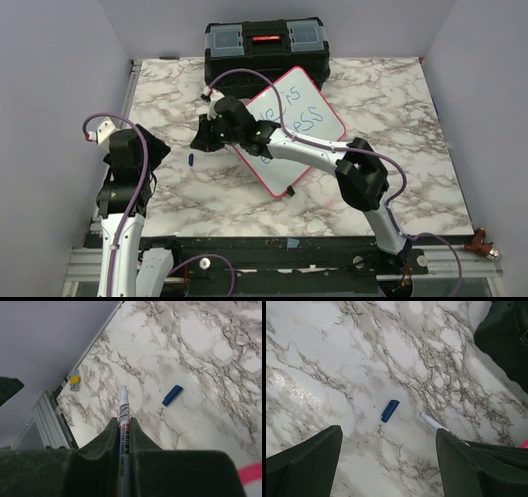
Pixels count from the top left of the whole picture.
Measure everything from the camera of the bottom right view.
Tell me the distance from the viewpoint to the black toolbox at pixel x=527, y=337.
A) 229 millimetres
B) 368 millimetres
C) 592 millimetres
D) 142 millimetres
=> B
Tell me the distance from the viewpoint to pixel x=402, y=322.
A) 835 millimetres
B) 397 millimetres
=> B
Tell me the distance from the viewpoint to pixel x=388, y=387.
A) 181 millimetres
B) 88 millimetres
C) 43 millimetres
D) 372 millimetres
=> D
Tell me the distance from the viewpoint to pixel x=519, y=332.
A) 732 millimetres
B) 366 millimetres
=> B
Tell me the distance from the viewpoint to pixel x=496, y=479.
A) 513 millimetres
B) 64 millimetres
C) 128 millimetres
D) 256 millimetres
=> B
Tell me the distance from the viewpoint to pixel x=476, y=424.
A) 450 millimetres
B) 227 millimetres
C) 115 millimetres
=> A
